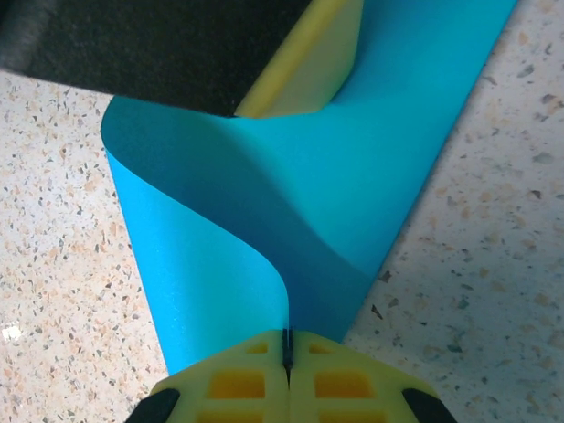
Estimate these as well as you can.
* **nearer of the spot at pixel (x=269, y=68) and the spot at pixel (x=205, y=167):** The spot at pixel (x=269, y=68).
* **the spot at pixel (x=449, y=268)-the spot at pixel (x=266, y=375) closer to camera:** The spot at pixel (x=266, y=375).
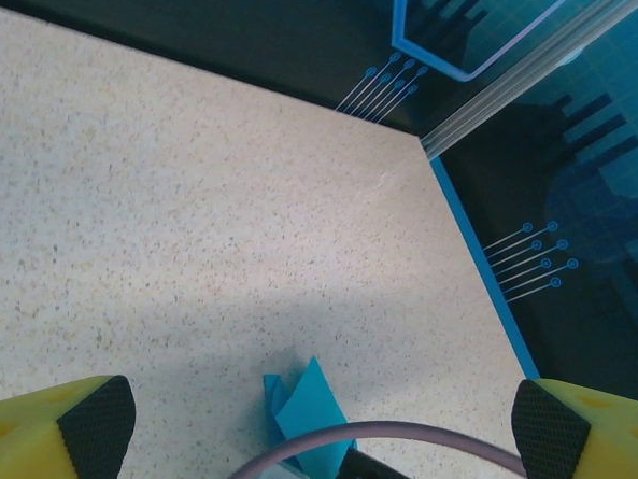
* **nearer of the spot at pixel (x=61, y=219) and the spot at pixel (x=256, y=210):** The spot at pixel (x=61, y=219).
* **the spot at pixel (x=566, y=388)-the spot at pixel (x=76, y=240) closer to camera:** The spot at pixel (x=566, y=388).
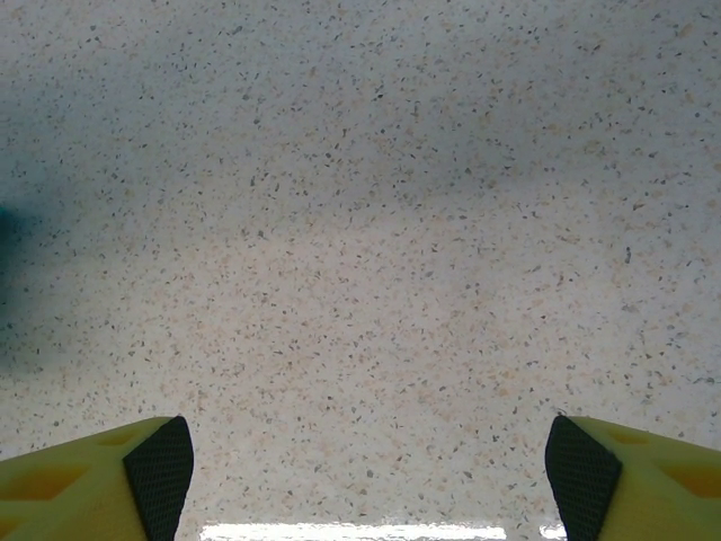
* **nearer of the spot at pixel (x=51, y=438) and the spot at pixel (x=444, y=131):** The spot at pixel (x=444, y=131).
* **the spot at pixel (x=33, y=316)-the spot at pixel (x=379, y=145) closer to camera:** The spot at pixel (x=379, y=145).
